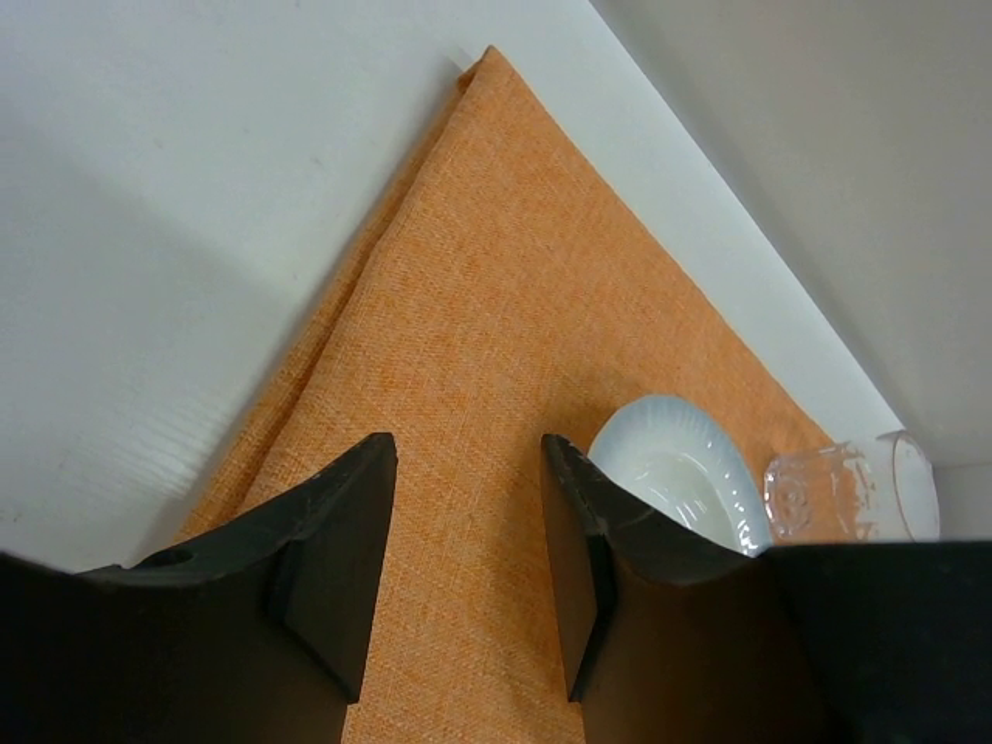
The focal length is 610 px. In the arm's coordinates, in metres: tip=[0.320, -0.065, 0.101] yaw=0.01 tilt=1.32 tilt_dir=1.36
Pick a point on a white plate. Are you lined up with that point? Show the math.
White plate: at (659, 448)
Spot straight below the gripper: (313, 493)
Gap right in the image ≈ 0.174 m
Gap up in the image ≈ 0.038 m
Image right, in the arm's axes = (cos(yaw), sin(yaw)) = (cos(0.01), sin(0.01)) = (1.000, 0.010)
Image up, in the arm's axes = (-sin(yaw), cos(yaw)) = (-0.010, 1.000)
Move = gap right × image right + gap up × image up = 0.174 × (1.000, 0.010) + 0.038 × (-0.010, 1.000) = (0.174, 0.040) m
New position = tip + move = (0.320, -0.065) + (0.174, 0.040) = (0.494, -0.025) m
Length of the move = √(0.174² + 0.040²) = 0.179 m
Lined up (within 0.02 m)? 0.179 ≥ 0.02, so no
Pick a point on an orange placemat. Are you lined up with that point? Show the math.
Orange placemat: at (501, 306)
Spot straight below the gripper: (313, 493)
Gap right in the image ≈ 0.082 m
Gap up in the image ≈ 0.097 m
Image right, in the arm's axes = (cos(yaw), sin(yaw)) = (cos(0.01), sin(0.01)) = (1.000, 0.010)
Image up, in the arm's axes = (-sin(yaw), cos(yaw)) = (-0.010, 1.000)
Move = gap right × image right + gap up × image up = 0.082 × (1.000, 0.010) + 0.097 × (-0.010, 1.000) = (0.081, 0.098) m
New position = tip + move = (0.320, -0.065) + (0.081, 0.098) = (0.401, 0.033) m
Length of the move = √(0.081² + 0.098²) = 0.127 m
Lined up (within 0.02 m)? 0.127 ≥ 0.02, so no
